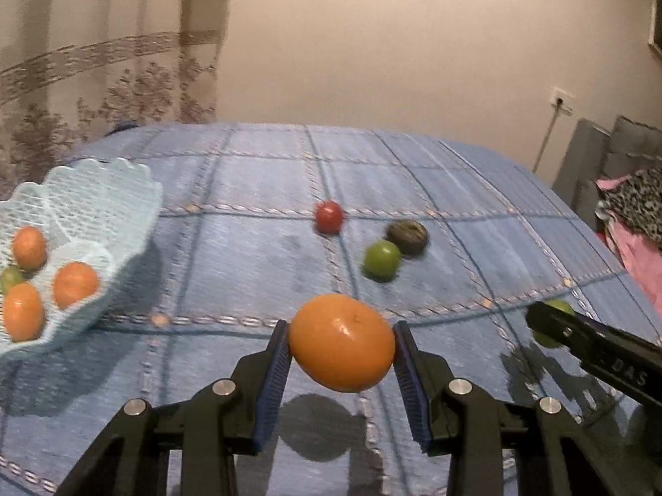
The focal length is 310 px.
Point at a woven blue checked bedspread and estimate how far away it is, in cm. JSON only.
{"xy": [341, 492], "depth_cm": 11.9}
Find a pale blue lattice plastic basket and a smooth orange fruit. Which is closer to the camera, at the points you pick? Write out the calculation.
Pale blue lattice plastic basket: pixel (94, 211), depth: about 21.6 cm
Smooth orange fruit: pixel (341, 341), depth: about 10.0 cm
Compare the depths: 10.0 < 21.6
Closer to the camera: smooth orange fruit
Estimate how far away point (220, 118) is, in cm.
100.6
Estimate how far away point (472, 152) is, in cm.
51.5
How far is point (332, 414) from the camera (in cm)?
15.4
